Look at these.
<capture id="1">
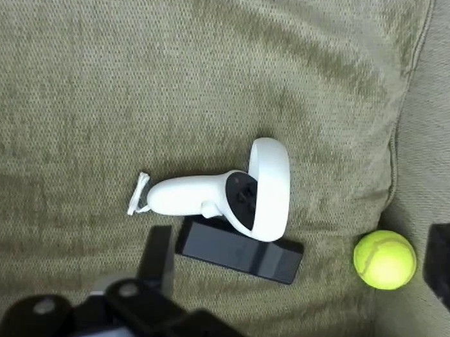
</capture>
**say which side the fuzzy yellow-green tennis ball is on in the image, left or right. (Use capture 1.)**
Right

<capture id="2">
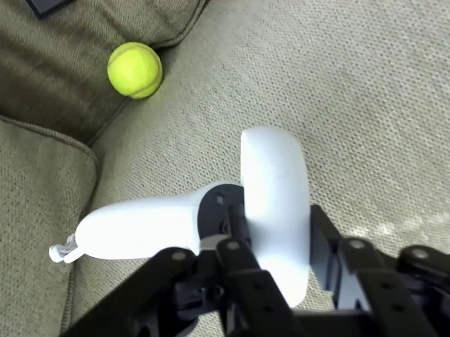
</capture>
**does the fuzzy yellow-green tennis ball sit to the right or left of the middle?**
Left

